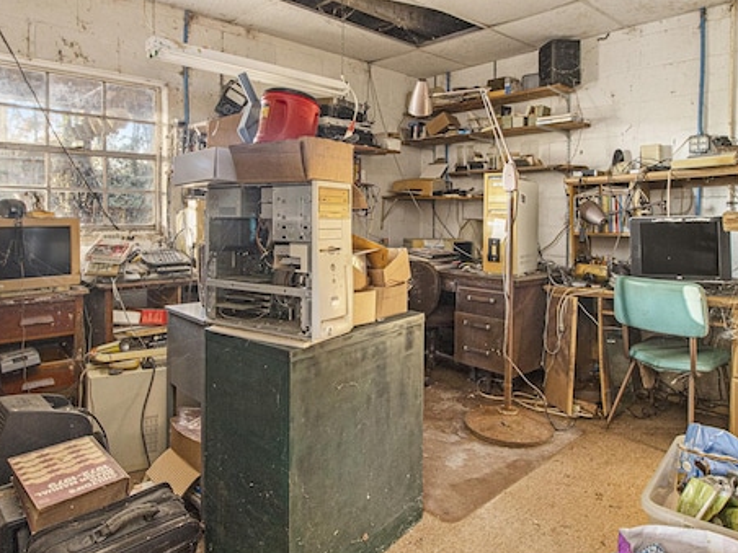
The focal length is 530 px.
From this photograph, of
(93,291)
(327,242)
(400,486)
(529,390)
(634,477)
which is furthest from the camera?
(529,390)

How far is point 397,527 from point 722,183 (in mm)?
2992

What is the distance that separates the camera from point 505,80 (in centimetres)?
424

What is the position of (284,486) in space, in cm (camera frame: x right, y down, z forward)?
(-26, 64, 163)

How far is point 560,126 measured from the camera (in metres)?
4.05

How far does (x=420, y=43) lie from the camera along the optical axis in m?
4.27

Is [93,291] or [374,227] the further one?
[374,227]

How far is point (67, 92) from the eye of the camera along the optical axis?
327cm

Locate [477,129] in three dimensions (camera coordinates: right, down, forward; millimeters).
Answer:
(924, -1251, 4499)

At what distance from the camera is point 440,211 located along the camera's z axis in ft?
16.6

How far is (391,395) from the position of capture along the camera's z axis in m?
1.99

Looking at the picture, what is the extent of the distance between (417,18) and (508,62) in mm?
1039

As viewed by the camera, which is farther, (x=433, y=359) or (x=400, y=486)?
(x=433, y=359)

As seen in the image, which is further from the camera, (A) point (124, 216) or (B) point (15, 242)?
(A) point (124, 216)

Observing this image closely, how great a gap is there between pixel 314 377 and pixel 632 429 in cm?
240

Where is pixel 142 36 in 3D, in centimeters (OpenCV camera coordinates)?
(-149, -158, 347)

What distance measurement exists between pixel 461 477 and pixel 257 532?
3.99 feet

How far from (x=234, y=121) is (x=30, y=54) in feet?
6.35

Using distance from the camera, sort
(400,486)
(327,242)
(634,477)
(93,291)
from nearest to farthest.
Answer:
1. (327,242)
2. (400,486)
3. (634,477)
4. (93,291)

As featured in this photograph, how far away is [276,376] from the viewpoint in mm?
1626

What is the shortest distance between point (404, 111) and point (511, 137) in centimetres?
119

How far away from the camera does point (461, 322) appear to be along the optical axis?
3.86 metres

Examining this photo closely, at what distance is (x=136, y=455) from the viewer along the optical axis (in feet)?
8.55
